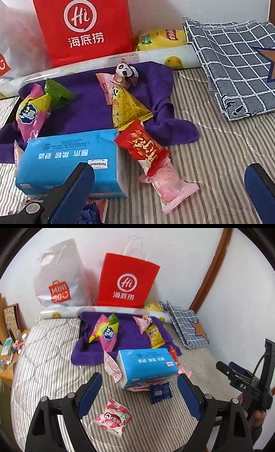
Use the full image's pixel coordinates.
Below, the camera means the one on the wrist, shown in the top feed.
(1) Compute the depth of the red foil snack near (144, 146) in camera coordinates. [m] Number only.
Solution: 0.276
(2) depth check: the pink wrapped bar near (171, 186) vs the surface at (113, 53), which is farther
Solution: surface at (113, 53)
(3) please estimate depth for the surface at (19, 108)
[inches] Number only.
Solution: 13.6
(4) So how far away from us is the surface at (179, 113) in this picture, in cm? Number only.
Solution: 37.5
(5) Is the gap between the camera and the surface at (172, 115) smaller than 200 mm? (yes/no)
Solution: no
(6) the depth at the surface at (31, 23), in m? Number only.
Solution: 0.550
